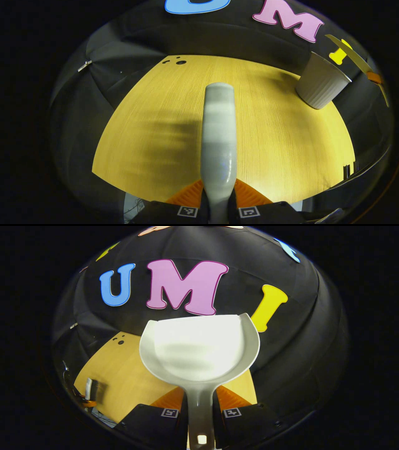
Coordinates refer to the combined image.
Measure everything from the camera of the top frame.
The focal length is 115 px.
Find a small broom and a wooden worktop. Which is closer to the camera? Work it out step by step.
Small broom: at (219, 138), depth ≈ 11.3 cm
Wooden worktop: at (275, 138), depth ≈ 29.1 cm
Comparison: 11.3 < 29.1
Closer to the camera: small broom
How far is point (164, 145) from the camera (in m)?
0.261
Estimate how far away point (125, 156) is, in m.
0.230
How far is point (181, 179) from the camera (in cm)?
22.0
